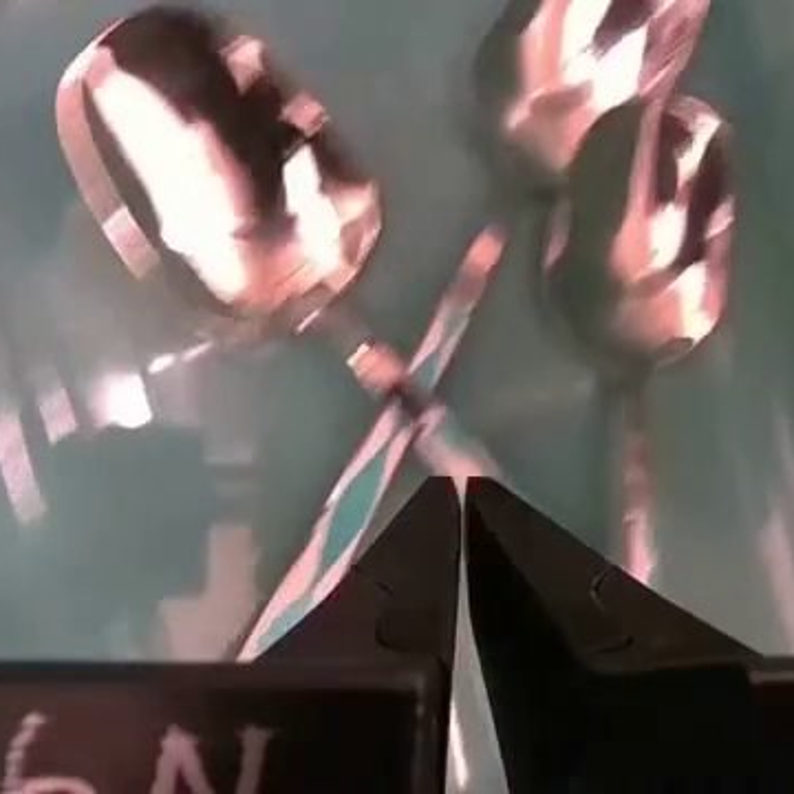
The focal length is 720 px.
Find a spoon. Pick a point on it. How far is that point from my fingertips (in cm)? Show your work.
Where the fingertips would meet: at (475, 513), depth ≈ 10.9 cm
Spoon: at (230, 197), depth ≈ 12.8 cm
Ahead = object depth - fingertip depth = 12.8 - 10.9 = 1.9 cm
Right of the fingertips ≈ -4.2 cm
Down from the fingertips ≈ -5.3 cm
Straight-line distance = √(ahead² + right² + down²) = √(1.9² + (-4.2)² + (-5.3)²) = 7.0 cm
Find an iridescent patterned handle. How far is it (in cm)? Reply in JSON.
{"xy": [446, 444], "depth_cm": 14.3}
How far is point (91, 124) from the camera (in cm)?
12.6
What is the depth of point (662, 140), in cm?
13.6
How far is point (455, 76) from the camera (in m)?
0.142
